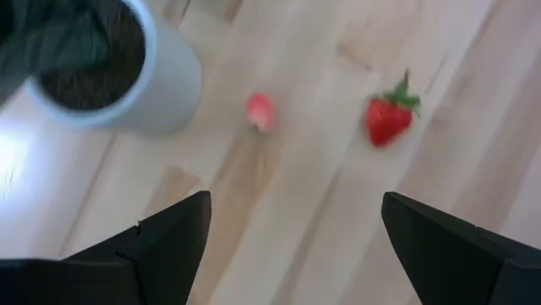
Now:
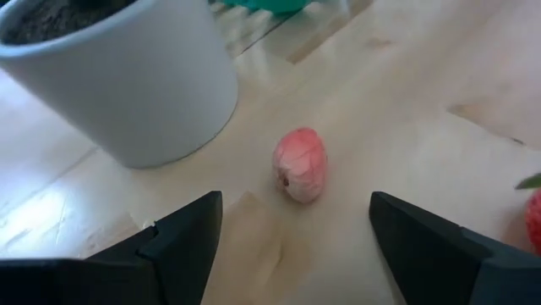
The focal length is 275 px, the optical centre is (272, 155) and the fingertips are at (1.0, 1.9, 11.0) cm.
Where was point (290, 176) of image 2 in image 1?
[258, 126]
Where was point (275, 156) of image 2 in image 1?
[247, 115]
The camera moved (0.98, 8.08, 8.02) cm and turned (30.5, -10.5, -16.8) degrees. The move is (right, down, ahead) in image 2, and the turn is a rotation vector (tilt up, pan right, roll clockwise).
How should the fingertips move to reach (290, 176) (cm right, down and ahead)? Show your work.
Match in image 1: (258, 126)
Lens distortion: small
With the camera's turn undone = (258, 126) rotated by (-30.5, 10.5, 16.8) degrees = (297, 284)
Parallax in y = 284 − 176 = 108 px
Pixels from centre = 284 − 155 = 129 px
Depth = (focal length × move down − pixels from centre × move ahead) ÷ parallax = (275 × 8.08 − 129 × 8.02) ÷ 108 = (2222 − 1034.58) ÷ 108 = 1187.42 ÷ 108 = 11.0 cm
Right of the camera = (x − centre x) × depth ÷ focal length = (290 − 272) × 11.0 ÷ 275 = 0.7 cm
Down from the camera = (y − centre y) × depth ÷ focal length = (176 − 155) × 11.0 ÷ 275 = 0.8 cm
From the fingertips = (right, down, depth) − fingertips = (0.7, 0.8, 11.0) − (1.0, 1.9, 11.0) = (-0.3, -1.1, 0.0) cm
Would the fingertips close on that exact spot? yes
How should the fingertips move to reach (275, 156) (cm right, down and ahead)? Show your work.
Match in image 1: (247, 115)
Lens distortion: small
With the camera's turn undone = (247, 115) rotated by (-30.5, 10.5, 16.8) degrees = (289, 267)
Parallax in y = 267 − 156 = 111 px
Pixels from centre = 267 − 155 = 112 px
Depth = (focal length × move down − pixels from centre × move ahead) ÷ parallax = (275 × 8.08 − 112 × 8.02) ÷ 111 = (2222 − 898.24) ÷ 111 = 1323.76 ÷ 111 = 11.9 cm
Right of the camera = (x − centre x) × depth ÷ focal length = (275 − 272) × 11.9 ÷ 275 = 0.1 cm
Down from the camera = (y − centre y) × depth ÷ focal length = (156 − 155) × 11.9 ÷ 275 = 0.0 cm
From the fingertips = (right, down, depth) − fingertips = (0.1, 0.0, 11.9) − (1.0, 1.9, 11.0) = (-0.9, -1.9, 0.9) cm
Would the fingertips close on that exact spot? no
